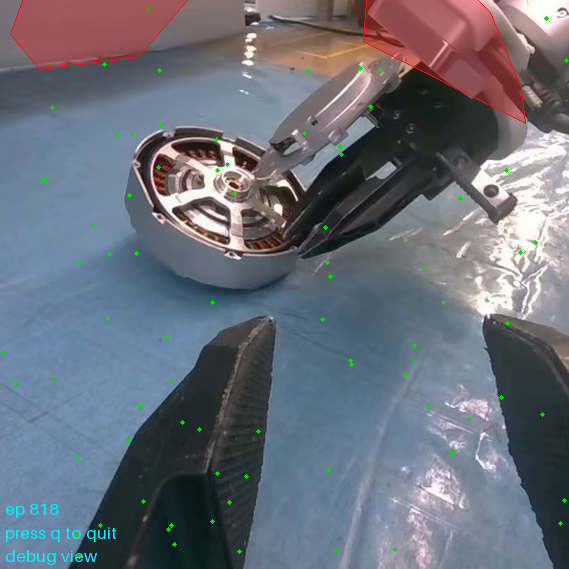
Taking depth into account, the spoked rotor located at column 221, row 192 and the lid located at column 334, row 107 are 3 inches apart.
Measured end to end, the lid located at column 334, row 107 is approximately 3 inches.
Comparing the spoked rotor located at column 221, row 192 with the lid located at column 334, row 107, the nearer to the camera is the lid.
